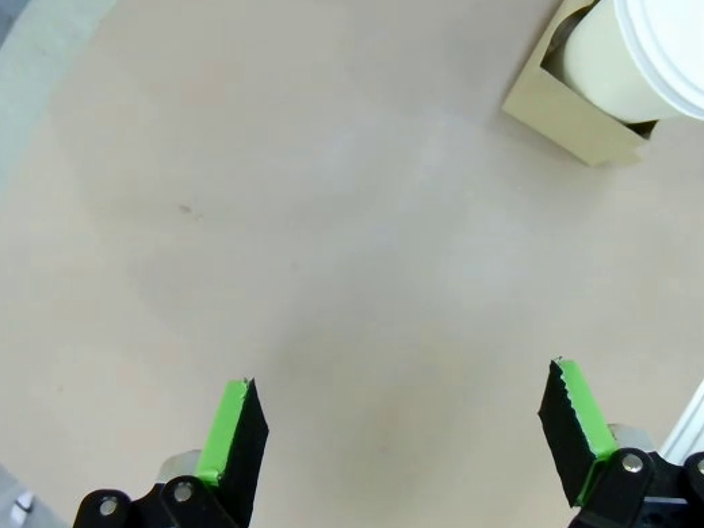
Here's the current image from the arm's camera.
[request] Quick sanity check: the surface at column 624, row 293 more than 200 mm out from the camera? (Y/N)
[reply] Y
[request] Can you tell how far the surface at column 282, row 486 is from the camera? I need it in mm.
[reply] 358
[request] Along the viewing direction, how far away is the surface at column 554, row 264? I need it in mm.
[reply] 341
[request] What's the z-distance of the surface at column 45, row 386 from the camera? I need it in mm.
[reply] 368
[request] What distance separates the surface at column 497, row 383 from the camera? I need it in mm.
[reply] 347
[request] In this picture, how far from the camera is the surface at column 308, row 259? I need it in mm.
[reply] 351
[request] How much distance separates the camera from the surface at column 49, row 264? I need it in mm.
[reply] 364
